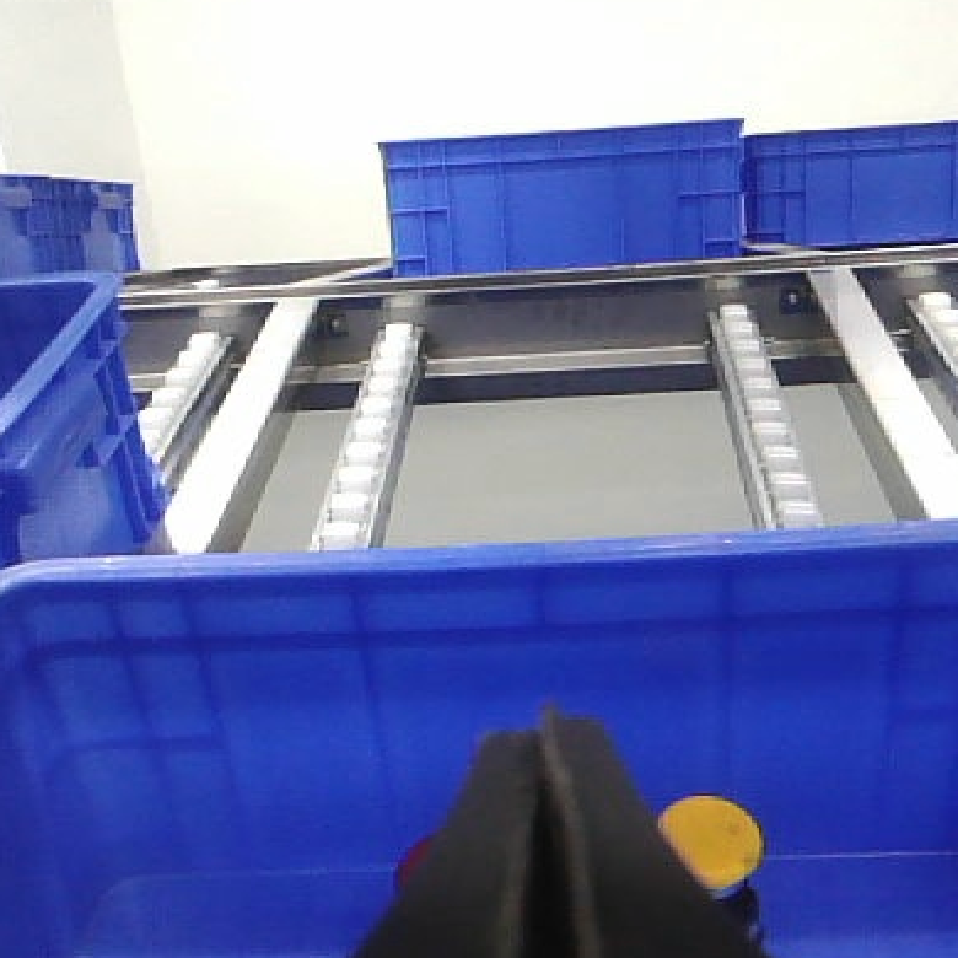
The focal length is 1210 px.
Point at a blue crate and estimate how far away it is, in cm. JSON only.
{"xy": [600, 195], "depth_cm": 146.4}
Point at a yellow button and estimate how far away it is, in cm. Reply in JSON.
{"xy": [708, 831], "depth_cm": 43.7}
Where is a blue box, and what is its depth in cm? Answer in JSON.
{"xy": [900, 183], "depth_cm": 180.8}
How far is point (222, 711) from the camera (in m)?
0.485
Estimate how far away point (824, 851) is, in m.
0.516
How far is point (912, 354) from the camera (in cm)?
108.3
